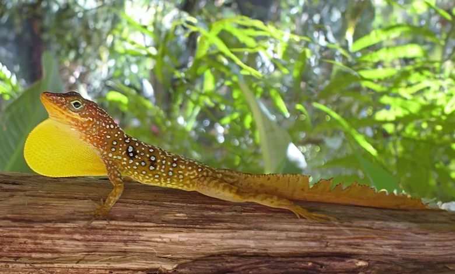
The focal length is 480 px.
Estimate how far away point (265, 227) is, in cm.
22.0
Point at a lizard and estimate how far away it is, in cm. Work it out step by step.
Location: (161, 167)
Endpoints: (30, 135), (423, 208)
Span in pixels = √((423 - 30)² + (208 - 135)²) = 400 px
Real span ≈ 19.3 cm
Distance from the camera = focal length · real span / span in pixels = 480 · 19.3 / 400 = 23.2 cm
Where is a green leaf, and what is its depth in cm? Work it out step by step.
Location: (273, 138)
Endpoints: (239, 80), (293, 169)
Span in pixels = √((293 - 239)² + (169 - 80)²) = 104 px
Real span ≈ 5.9 cm
Distance from the camera = focal length · real span / span in pixels = 480 · 5.9 / 104 = 27.2 cm
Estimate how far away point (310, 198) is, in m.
0.236
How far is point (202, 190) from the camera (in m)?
0.229
